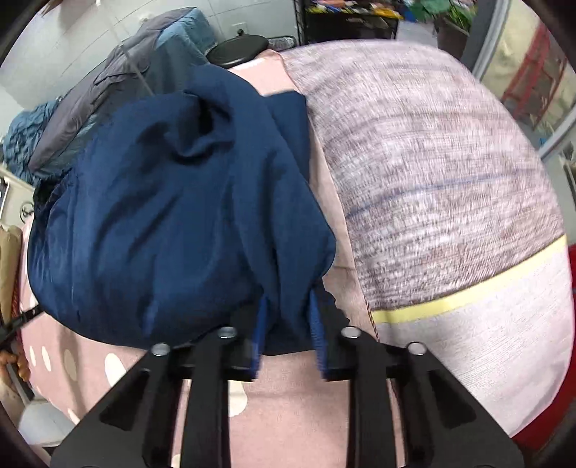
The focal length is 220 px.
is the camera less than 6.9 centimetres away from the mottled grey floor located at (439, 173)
no

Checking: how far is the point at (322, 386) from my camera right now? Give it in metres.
About 0.16 metres.

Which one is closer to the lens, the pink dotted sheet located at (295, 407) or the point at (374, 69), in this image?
The closer one is the pink dotted sheet located at (295, 407).

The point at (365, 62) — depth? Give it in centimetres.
It's 22 centimetres away.

